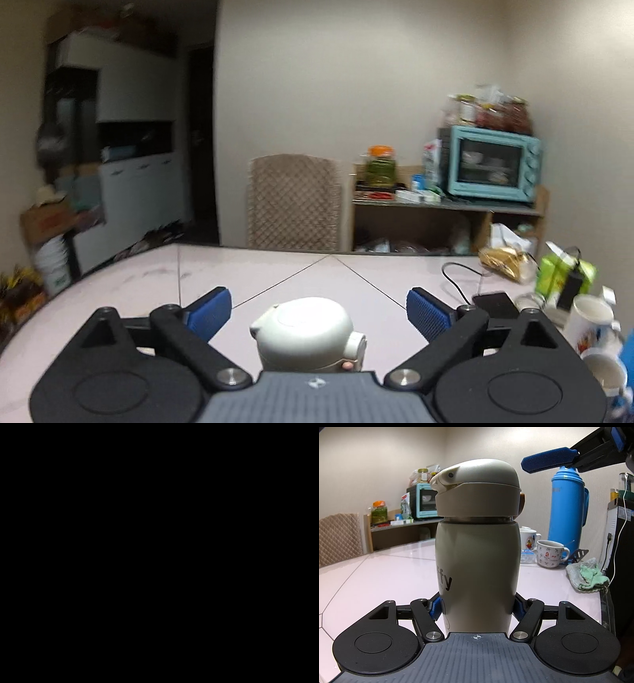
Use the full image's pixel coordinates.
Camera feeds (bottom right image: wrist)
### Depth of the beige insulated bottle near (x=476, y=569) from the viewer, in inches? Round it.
approx. 3 inches

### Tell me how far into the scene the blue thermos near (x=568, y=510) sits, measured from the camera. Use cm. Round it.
approx. 38 centimetres

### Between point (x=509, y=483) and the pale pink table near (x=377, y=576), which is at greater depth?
the pale pink table near (x=377, y=576)

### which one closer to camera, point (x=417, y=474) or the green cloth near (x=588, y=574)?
the green cloth near (x=588, y=574)

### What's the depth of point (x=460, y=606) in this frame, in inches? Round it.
approx. 4 inches

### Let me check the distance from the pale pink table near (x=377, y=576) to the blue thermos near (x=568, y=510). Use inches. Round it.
approx. 23 inches

